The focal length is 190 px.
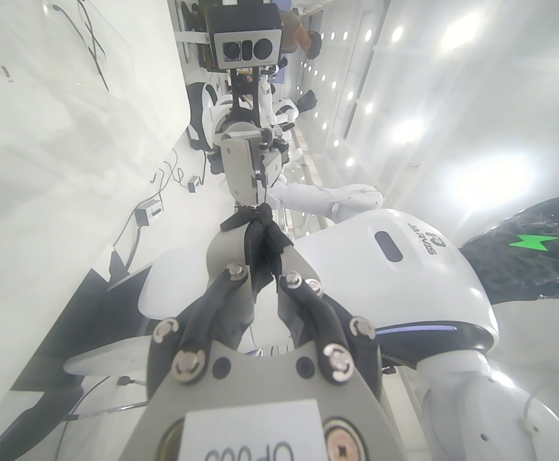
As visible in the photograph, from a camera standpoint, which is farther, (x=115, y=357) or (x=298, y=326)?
(x=115, y=357)

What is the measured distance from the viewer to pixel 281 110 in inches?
87.17

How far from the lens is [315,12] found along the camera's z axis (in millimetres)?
5219

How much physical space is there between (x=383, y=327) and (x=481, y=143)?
14.434ft

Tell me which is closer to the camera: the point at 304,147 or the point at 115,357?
the point at 115,357

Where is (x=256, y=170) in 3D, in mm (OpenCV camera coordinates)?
(-11, -51, 169)

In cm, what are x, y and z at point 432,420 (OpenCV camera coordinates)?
(25.3, 29.6, 30.1)

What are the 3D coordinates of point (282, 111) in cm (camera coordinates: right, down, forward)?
(15.3, -133.8, 221.8)

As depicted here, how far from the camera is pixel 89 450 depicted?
3.071ft

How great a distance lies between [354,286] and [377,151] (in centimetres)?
534.8

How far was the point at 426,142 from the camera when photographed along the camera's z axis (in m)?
3.75

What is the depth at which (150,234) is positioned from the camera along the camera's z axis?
161.1 cm

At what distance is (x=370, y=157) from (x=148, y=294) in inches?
220.28

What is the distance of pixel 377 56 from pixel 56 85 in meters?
6.32

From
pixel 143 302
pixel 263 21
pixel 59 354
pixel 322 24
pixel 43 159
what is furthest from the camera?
pixel 322 24

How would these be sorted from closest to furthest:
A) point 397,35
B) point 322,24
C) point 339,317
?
point 339,317
point 397,35
point 322,24

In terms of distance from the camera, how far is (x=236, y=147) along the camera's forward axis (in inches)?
6.47

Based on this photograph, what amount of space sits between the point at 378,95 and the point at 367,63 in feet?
2.74

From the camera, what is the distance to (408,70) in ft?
12.87

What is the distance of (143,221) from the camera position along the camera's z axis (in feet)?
4.84

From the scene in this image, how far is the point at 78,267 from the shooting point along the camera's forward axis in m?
0.27

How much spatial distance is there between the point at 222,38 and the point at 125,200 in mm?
309

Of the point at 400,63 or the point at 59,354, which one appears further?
the point at 400,63
